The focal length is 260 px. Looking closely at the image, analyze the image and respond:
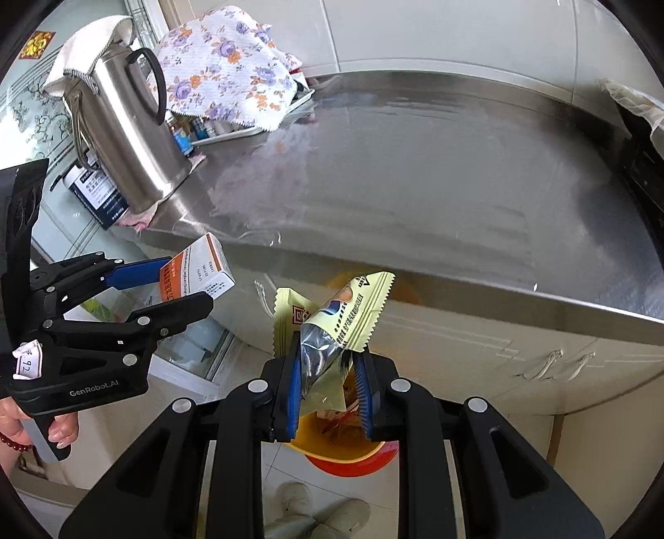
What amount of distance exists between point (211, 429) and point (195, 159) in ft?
1.696

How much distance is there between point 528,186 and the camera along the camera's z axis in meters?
0.214

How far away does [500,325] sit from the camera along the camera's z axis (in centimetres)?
21.6

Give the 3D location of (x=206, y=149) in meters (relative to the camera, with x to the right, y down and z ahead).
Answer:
(-0.269, -0.265, 0.459)

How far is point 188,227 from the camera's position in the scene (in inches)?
11.42

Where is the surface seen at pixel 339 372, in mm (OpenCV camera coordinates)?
(4, 48, 116)

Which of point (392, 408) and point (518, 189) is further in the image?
point (518, 189)

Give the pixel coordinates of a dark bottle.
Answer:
[98,195]

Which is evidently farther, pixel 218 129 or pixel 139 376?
pixel 218 129

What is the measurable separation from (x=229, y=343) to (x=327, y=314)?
1026 millimetres

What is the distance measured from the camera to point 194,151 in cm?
48.3

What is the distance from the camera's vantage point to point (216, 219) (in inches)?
11.10

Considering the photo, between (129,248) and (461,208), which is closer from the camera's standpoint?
(461,208)

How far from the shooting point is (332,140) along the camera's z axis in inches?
13.50

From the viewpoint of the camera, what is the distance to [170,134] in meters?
0.345

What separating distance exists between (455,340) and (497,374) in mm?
161

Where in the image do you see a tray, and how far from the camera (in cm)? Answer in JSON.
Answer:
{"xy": [300, 102], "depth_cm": 49.4}

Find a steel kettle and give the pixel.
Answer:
(125, 129)

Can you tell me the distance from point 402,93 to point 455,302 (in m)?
0.497

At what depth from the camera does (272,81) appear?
404mm

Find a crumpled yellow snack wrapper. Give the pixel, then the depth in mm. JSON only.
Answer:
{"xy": [332, 328], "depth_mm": 112}
